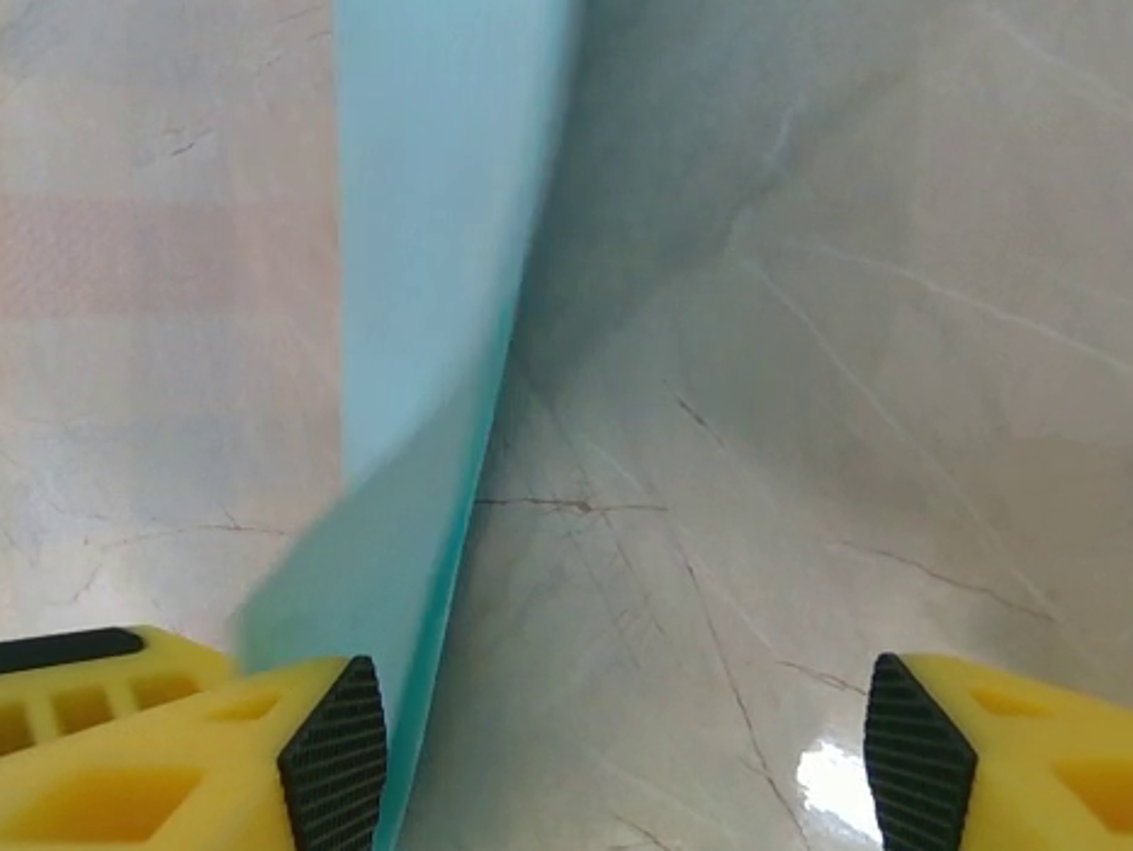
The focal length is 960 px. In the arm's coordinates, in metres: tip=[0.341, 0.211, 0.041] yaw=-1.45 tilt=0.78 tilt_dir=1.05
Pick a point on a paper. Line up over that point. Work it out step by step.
Paper: at (451, 122)
Where the gripper would land: (778, 625)
Offset right in the image ≈ -0.055 m
Offset up in the image ≈ 0.069 m
Image right, in the arm's axes = (cos(yaw), sin(yaw)) = (cos(-1.45), sin(-1.45)) = (0.121, -0.993)
Image up, in the arm's axes = (-sin(yaw), cos(yaw)) = (0.993, 0.121)
Move = offset right × image right + offset up × image up = -0.055 × (0.121, -0.993) + 0.069 × (0.993, 0.121) = (0.062, 0.063) m
Goal = tip + move = (0.341, 0.211) + (0.062, 0.063) = (0.403, 0.274) m
Length of the move = √(0.062² + 0.063²) = 0.088 m
Lined up to begin with (within 0.02 m)? 0.088 ≥ 0.02, so no
